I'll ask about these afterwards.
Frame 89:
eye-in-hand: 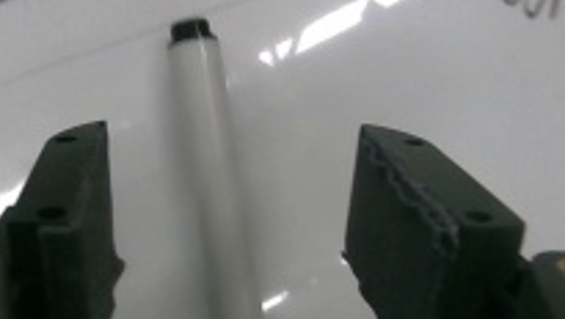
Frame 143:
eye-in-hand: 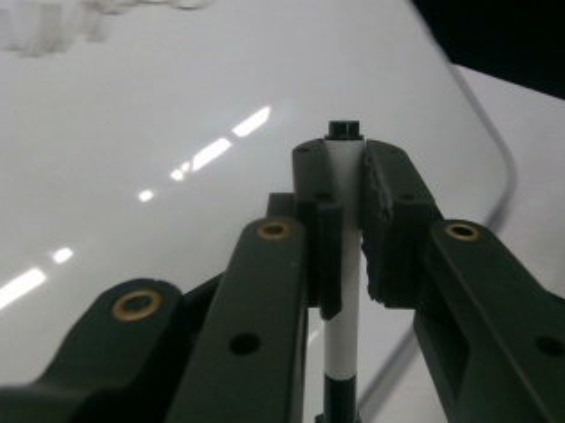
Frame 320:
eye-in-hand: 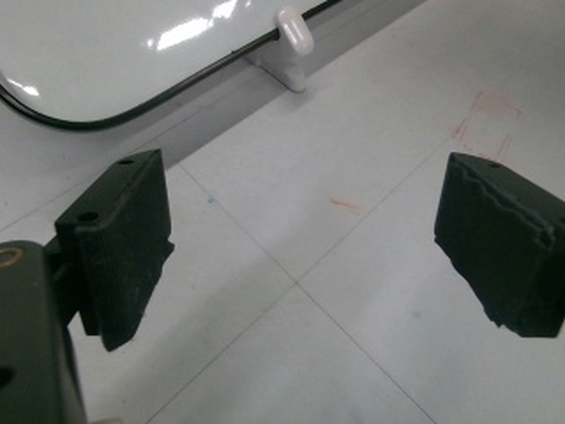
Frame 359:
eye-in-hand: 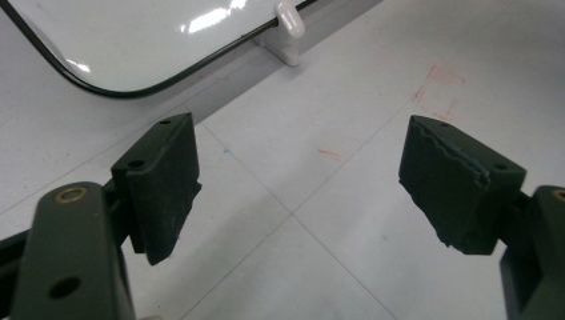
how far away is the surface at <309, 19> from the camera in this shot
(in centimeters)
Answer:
21.8
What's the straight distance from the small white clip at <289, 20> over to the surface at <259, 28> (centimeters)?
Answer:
1.9
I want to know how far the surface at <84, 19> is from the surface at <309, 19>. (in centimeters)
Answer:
15.0
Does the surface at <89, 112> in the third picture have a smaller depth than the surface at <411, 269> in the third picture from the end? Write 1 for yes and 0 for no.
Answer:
0
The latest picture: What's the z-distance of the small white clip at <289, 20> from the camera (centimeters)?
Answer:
16.7
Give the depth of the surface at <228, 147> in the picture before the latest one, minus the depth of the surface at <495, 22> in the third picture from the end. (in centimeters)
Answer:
-36.6
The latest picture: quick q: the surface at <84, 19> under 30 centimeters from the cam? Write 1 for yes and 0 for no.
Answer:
1
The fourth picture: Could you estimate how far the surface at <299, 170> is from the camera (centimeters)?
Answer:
15.7
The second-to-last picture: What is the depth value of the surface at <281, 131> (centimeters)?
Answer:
18.4
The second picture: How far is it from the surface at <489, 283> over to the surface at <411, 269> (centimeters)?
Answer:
2.6
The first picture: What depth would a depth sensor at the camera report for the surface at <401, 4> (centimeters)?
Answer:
14.4
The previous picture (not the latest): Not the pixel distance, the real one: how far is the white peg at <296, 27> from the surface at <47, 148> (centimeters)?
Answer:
12.3
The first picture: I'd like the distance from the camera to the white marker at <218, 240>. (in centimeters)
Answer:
13.0
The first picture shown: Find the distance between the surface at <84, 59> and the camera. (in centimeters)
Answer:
12.3
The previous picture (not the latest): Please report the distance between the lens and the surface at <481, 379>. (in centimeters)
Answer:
13.6
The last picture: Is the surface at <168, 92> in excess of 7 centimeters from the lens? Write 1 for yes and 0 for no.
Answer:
1
